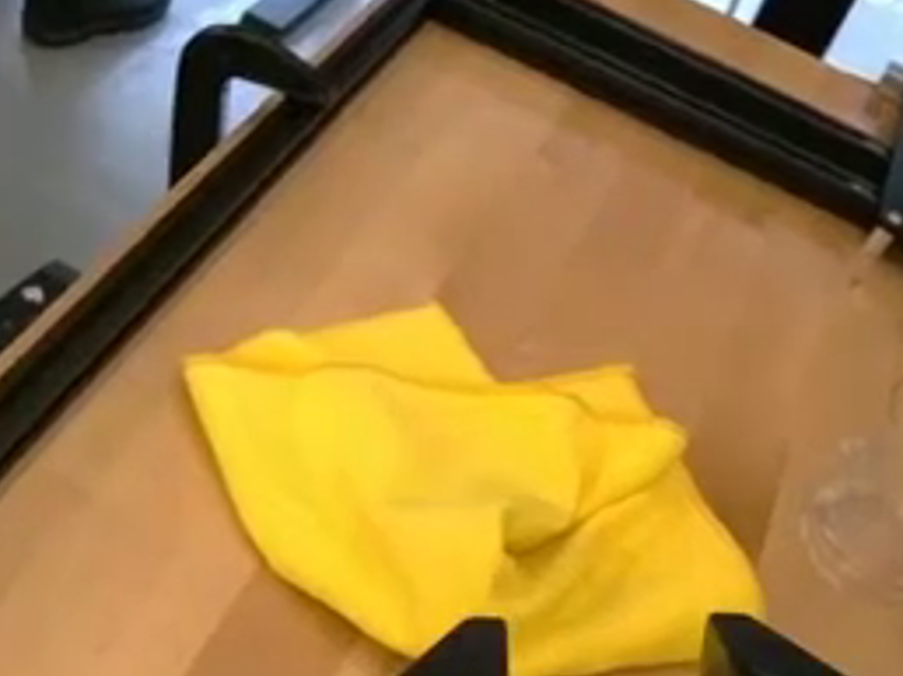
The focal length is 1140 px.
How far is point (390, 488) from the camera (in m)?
0.437
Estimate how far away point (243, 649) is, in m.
0.416
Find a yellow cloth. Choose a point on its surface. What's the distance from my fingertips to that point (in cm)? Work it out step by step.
Where the fingertips would meet: pixel (602, 660), depth ≈ 11.0 cm
Yellow cloth: pixel (453, 492), depth ≈ 43.6 cm
Forward = object depth - fingertip depth = 43.6 - 11.0 = 32.6 cm
Right of the fingertips ≈ -2.7 cm
Down from the fingertips ≈ -0.8 cm
Total distance = √(forward² + right² + down²) = √(32.6² + (-2.7)² + (-0.8)²) = 32.7 cm
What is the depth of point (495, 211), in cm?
61.3
